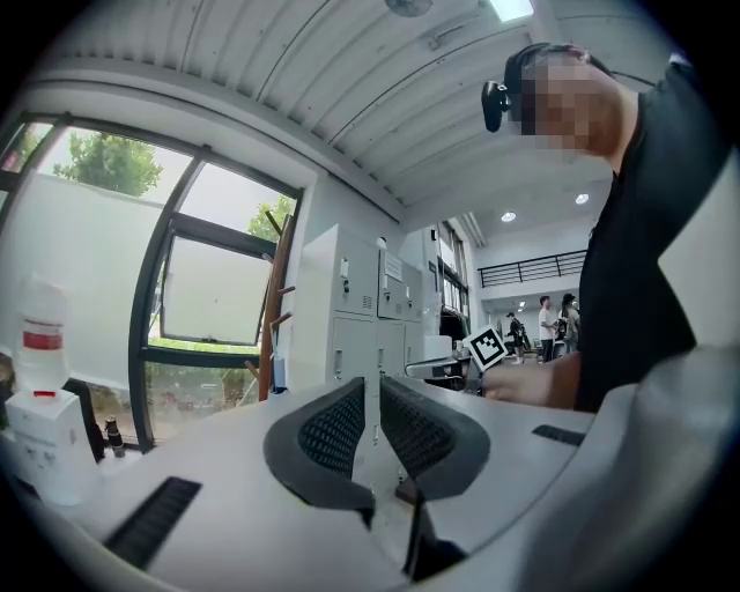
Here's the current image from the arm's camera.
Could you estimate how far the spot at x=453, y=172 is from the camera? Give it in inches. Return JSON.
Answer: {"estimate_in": 64.9}
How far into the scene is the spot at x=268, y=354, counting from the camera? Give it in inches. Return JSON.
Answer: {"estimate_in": 20.3}
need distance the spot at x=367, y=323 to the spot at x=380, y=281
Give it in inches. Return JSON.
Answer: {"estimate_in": 11.4}
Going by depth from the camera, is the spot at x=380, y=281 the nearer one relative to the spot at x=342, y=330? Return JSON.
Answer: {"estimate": false}
